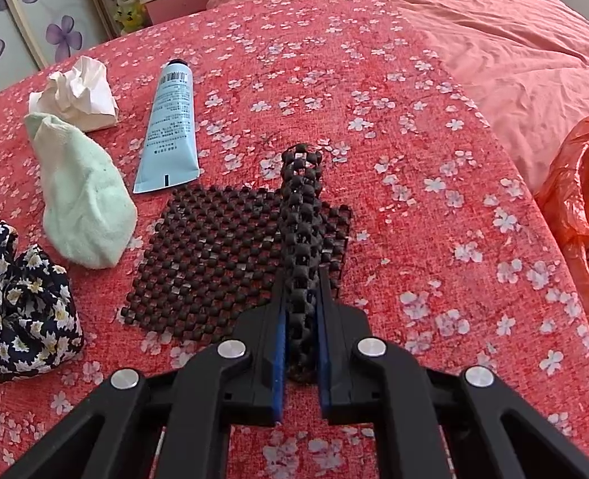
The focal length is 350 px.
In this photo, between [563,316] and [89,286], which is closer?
[563,316]

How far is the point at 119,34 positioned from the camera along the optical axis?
5.855 feet

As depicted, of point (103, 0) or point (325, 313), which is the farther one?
point (103, 0)

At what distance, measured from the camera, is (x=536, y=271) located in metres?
0.121

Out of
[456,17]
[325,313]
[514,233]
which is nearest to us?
[325,313]

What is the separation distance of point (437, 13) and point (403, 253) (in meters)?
1.005

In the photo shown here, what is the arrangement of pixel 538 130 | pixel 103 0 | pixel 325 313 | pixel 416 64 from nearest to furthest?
pixel 325 313
pixel 416 64
pixel 538 130
pixel 103 0

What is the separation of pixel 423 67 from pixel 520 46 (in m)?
0.766

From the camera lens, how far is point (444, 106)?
0.181 meters

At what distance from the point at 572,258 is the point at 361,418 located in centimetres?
13.3

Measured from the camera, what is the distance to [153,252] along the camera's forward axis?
15.4 cm

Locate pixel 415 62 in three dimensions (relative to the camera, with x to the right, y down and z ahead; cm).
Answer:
(8.5, -12.2, 21.0)

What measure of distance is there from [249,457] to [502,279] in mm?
117

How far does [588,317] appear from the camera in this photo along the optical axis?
4.41 inches

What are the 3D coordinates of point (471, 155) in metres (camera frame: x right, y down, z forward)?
(0.091, -0.041, 0.158)

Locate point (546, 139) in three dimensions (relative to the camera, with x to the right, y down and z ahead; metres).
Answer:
(0.431, -0.158, 0.461)

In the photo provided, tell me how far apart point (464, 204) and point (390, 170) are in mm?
40

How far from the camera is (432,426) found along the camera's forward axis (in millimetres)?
57

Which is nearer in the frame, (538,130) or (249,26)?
(249,26)

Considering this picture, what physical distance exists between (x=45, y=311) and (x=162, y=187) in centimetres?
9.0

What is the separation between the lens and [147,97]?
0.773 ft

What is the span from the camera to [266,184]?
0.168 meters

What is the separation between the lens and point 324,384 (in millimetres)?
76
